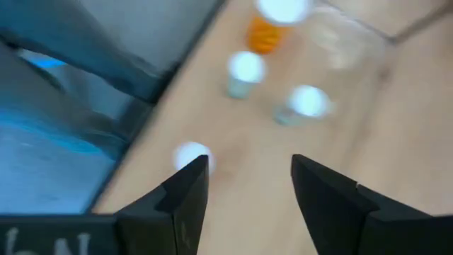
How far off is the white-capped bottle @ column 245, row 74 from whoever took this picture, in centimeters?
18.7
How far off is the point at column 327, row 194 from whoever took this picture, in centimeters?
7.5
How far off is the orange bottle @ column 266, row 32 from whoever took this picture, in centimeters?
21.8
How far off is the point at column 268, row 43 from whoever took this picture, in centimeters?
23.9
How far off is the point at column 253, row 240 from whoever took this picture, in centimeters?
22.6
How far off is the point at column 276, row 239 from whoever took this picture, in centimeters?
22.9
